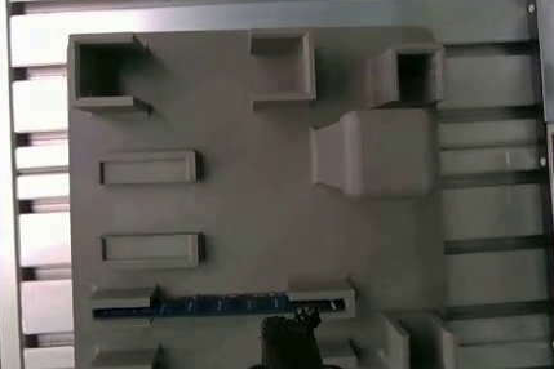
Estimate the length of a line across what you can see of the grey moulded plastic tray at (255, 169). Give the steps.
True span ≈ 21.4 cm
Edges: (71, 214), (437, 203)
Span in the image = √((437 - 71)² + (214 - 203)²) = 366 px
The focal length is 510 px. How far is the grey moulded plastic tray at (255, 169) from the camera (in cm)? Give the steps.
Depth = focal length · true span / span in the image = 510 · 21.4 / 366 = 29.8 cm
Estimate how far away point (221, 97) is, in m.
0.30
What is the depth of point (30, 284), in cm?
29.9
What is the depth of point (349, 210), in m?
0.30
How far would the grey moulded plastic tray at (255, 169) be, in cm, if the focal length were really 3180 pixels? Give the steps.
Depth = focal length · true span / span in the image = 3180 · 21.4 / 366 = 185.9 cm
